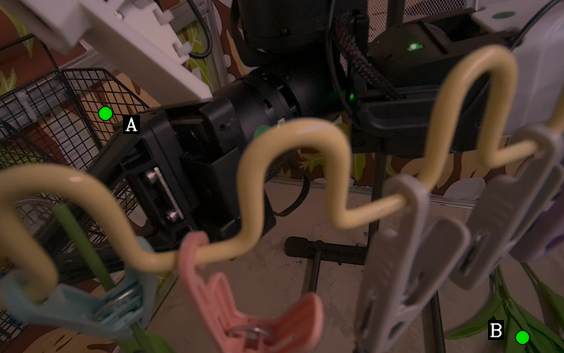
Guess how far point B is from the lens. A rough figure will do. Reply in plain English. Along the camera's viewing axis, point B is 421 mm out.
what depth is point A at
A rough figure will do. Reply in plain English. The camera is separated from point A by 438 mm.
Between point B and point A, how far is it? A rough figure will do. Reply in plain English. Taking depth into account, point A and point B are 655 mm apart.
